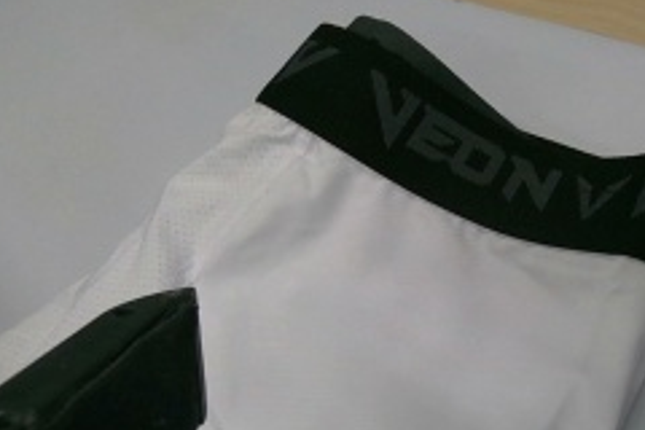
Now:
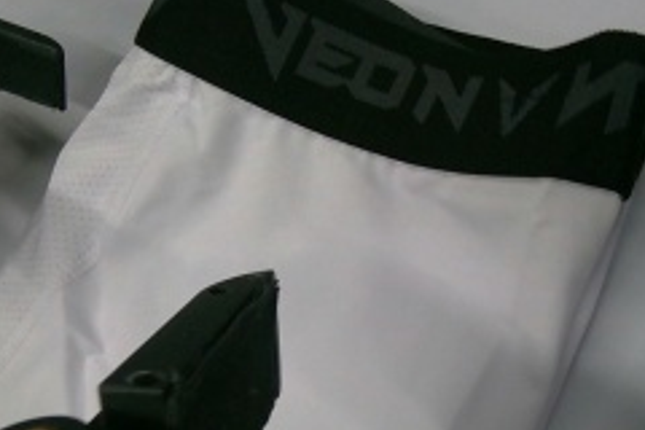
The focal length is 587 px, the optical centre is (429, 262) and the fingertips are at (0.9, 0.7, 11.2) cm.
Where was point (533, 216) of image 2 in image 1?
[608, 284]
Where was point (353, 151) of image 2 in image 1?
[448, 215]
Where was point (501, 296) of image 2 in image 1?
[574, 347]
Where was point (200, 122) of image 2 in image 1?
[314, 173]
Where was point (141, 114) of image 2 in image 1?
[258, 159]
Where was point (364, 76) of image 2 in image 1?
[462, 156]
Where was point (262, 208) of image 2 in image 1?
[360, 252]
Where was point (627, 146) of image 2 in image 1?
out of view
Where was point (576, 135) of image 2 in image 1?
out of view
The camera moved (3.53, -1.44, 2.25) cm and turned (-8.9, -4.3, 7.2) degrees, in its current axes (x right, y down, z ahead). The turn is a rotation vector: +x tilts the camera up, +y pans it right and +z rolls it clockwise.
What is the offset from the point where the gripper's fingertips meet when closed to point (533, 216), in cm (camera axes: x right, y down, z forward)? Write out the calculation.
Match in image 1: (608, 284)
Lens distortion: small
With the camera's turn undone = (608, 284) rotated by (8.9, 4.3, -7.2) degrees = (655, 166)
Shift in x = 655 - 533 = 122 px
Pixels from centre = 655 - 429 = 226 px
Depth = (focal length × move right - pixels from centre × move ahead) / shift = (587 × 3.53 - 226 × 2.25) / 122 = (2072.11 - 508.5) / 122 = 1563.61 / 122 = 12.8 cm
Right of the camera = (x - centre x) × depth / focal length = (533 - 429) × 12.8 / 587 = 2.3 cm
Down from the camera = (y - centre y) × depth / focal length = (216 - 262) × 12.8 / 587 = -1.0 cm
Offset = (right, down, depth) - fingertips = (2.3, -1.0, 12.8) - (0.9, 0.7, 11.2) = (1.4, -1.7, 1.6) cm
Between the fingers? no
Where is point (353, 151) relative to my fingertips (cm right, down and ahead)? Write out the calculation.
Match in image 1: (448, 215)
Lens distortion: small
With the camera's turn undone = (448, 215) rotated by (8.9, 4.3, -7.2) degrees = (481, 116)
Shift in x = 481 - 353 = 128 px
Pixels from centre = 481 - 429 = 52 px
Depth = (focal length × move right - pixels from centre × move ahead) / shift = (587 × 3.53 - 52 × 2.25) / 128 = (2072.11 - 117) / 128 = 1955.11 / 128 = 15.3 cm
Right of the camera = (x - centre x) × depth / focal length = (353 - 429) × 15.3 / 587 = -2.0 cm
Down from the camera = (y - centre y) × depth / focal length = (151 - 262) × 15.3 / 587 = -2.9 cm
Offset = (right, down, depth) - fingertips = (-2.0, -2.9, 15.3) - (0.9, 0.7, 11.2) = (-2.9, -3.6, 4.1) cm
Between the fingers? no
